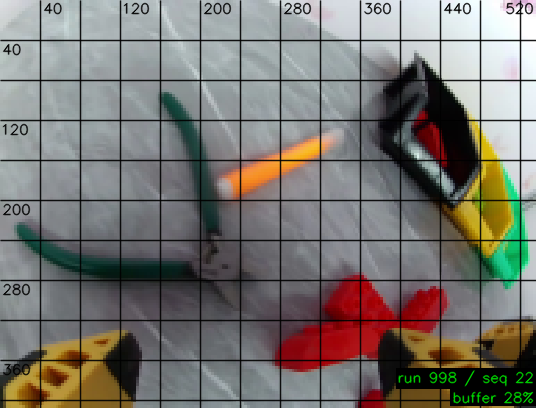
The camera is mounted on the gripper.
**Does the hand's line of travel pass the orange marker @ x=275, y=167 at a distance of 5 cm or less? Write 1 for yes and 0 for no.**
1

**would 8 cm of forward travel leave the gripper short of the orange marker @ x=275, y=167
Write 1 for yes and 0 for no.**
1

